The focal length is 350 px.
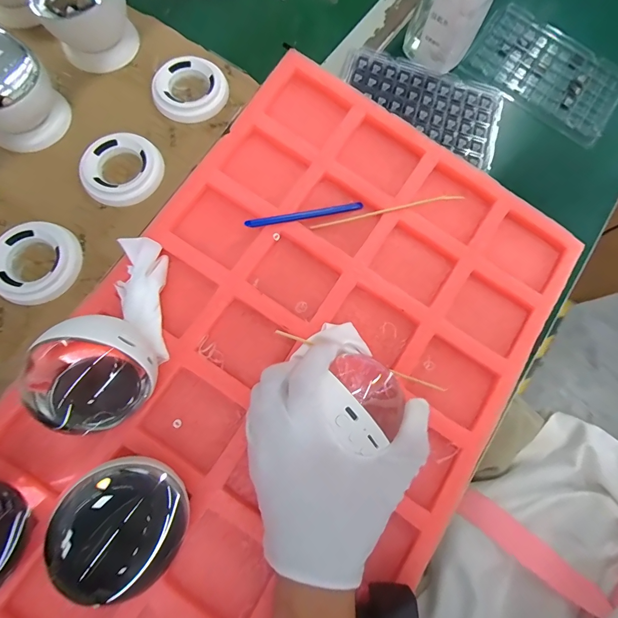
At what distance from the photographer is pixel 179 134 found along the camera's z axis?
1.111ft

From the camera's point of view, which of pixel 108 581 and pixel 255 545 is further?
pixel 255 545

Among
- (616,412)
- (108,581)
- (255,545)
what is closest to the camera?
(108,581)

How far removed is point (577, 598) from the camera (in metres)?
0.309

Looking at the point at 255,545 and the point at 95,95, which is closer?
the point at 255,545

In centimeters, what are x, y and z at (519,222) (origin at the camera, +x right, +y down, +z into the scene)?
(19.8, -8.1, 32.7)

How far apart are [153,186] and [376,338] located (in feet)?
0.794

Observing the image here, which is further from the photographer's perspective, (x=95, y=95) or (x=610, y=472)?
(x=610, y=472)

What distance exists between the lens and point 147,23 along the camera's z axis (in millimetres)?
370

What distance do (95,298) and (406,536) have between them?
303mm

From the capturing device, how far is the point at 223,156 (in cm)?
30.7

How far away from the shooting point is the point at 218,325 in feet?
0.936

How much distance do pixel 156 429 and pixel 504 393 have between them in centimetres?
28.1

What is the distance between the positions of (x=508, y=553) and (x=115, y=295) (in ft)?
1.409

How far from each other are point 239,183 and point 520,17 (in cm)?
40.0

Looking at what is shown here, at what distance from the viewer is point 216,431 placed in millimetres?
276

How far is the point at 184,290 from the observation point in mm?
293

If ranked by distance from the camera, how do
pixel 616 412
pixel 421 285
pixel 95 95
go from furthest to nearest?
pixel 616 412, pixel 95 95, pixel 421 285

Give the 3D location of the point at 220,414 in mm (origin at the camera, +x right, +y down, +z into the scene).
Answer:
(-71, 85, 280)

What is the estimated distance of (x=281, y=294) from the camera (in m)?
0.297

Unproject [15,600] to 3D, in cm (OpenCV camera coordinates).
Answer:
(-21.2, 21.1, 25.2)

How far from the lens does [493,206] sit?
1.052ft

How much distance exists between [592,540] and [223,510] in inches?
14.20
